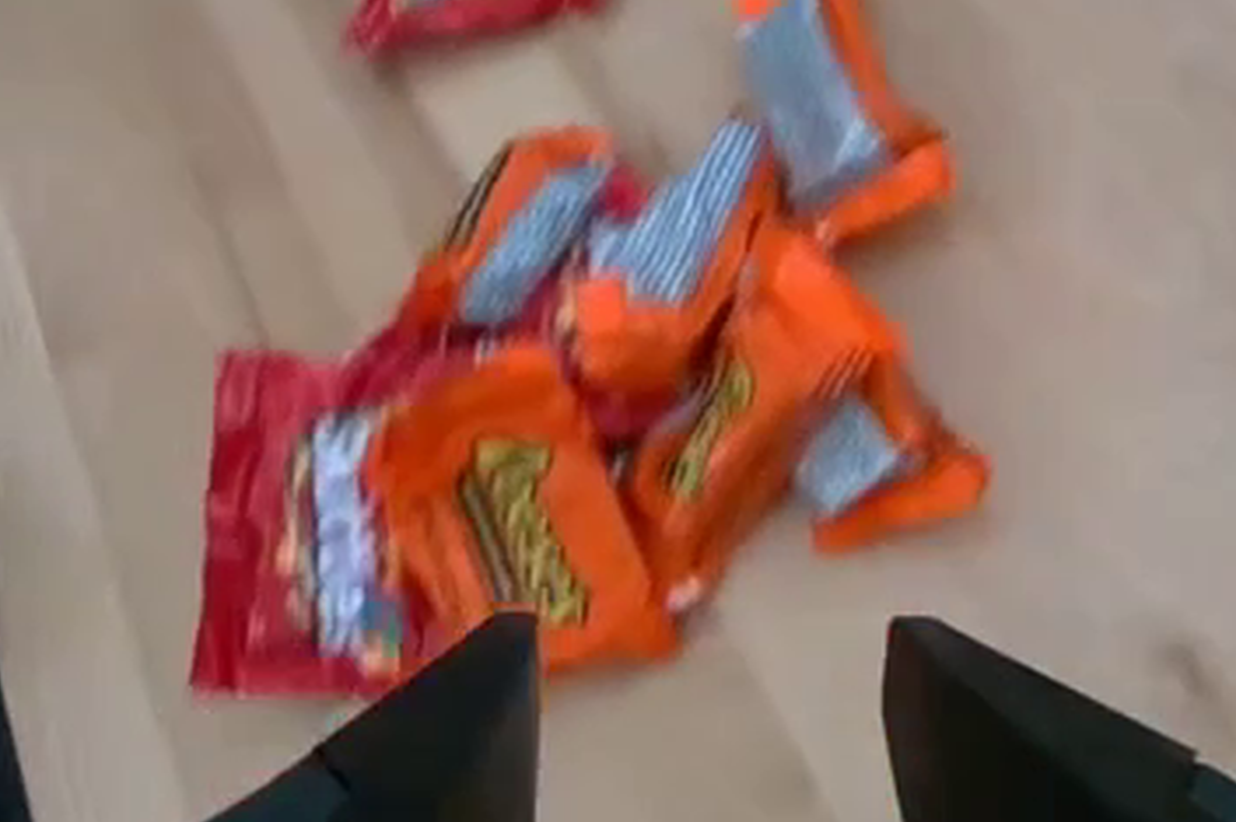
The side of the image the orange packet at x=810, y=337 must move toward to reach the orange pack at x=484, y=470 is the left.
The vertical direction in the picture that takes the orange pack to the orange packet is up.
